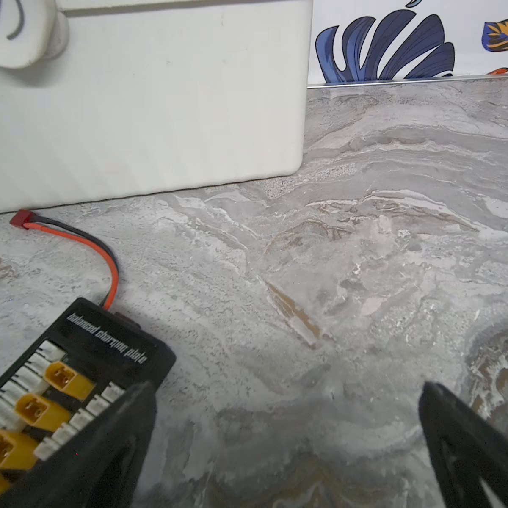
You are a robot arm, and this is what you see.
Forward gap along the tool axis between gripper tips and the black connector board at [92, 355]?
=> 4 centimetres.
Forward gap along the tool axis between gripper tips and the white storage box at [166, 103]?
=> 14 centimetres.
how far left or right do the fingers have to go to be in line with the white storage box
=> Left by 8 centimetres.
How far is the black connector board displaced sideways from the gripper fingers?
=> Left by 10 centimetres.
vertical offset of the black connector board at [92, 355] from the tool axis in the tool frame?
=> Down by 3 centimetres.
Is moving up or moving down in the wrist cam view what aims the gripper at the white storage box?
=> Up.
